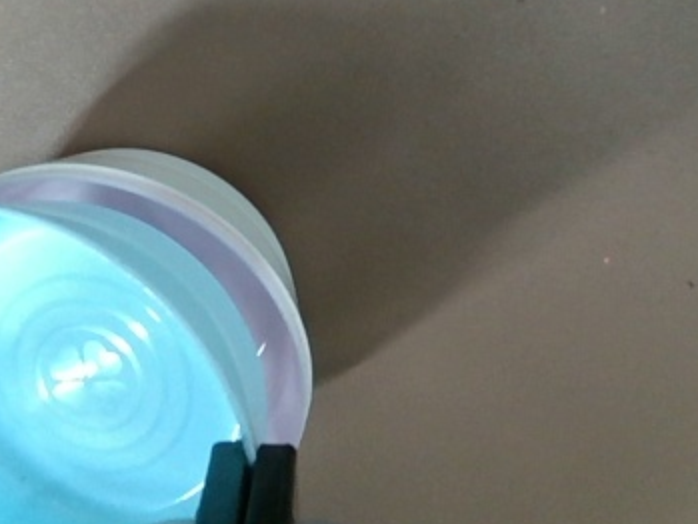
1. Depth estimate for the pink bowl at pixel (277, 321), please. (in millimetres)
195 millimetres, roughly.
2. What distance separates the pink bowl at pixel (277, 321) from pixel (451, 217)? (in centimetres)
6.9 centimetres
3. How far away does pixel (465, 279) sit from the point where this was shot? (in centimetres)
Pixel (465, 279) sits about 24.4 centimetres away.
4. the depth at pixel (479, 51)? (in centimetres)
21.2 centimetres or so.
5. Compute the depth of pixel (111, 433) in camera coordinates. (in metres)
Close to 0.222 metres.
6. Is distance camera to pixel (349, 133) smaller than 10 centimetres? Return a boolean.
False
